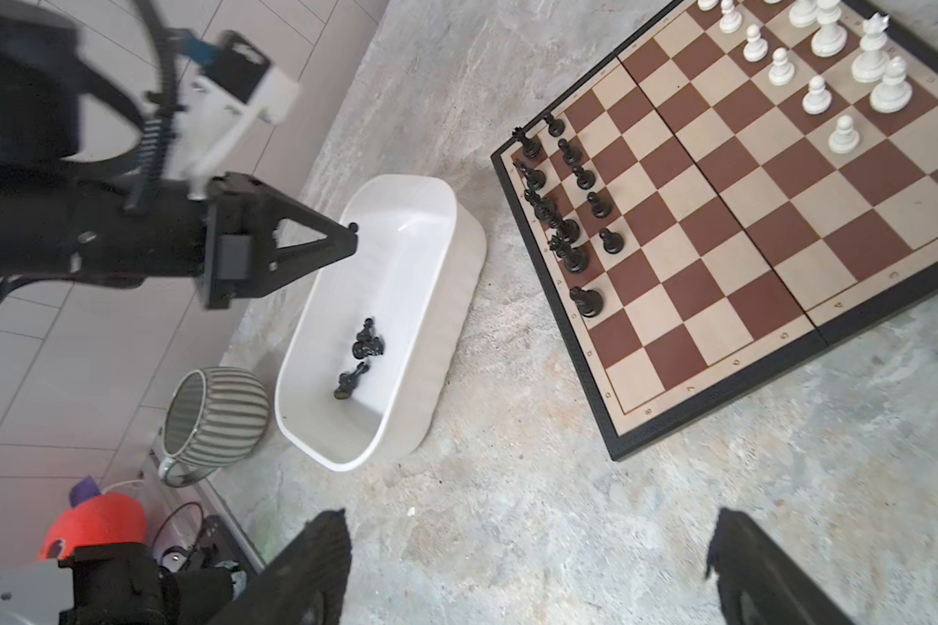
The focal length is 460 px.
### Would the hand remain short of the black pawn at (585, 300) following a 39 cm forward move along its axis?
No

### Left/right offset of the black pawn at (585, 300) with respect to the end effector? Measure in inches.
Looks like 1.8 in right.

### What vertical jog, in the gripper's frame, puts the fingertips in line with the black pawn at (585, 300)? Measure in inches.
Go 3.1 in down.

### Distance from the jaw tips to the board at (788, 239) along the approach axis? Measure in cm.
20.7 cm forward.

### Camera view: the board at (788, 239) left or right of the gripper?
Right, as far as I can tell.

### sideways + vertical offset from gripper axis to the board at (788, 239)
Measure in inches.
It's 6.6 in right and 1.1 in down in the gripper's frame.

